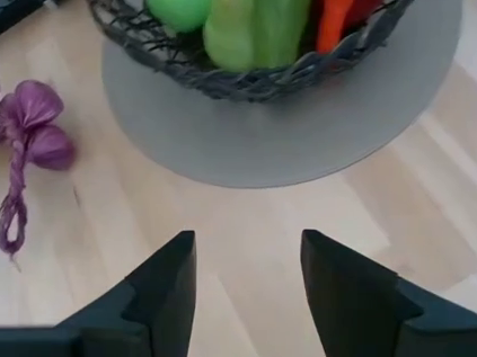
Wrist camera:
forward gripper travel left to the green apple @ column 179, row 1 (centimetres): 28.1
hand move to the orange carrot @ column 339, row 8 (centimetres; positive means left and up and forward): [-8.8, +8.7, +21.4]
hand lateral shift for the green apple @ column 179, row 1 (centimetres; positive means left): +4.0
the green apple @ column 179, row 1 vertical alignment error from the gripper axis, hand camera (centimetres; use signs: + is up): +10.0
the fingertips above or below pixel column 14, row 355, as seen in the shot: above
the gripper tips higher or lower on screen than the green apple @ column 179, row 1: lower
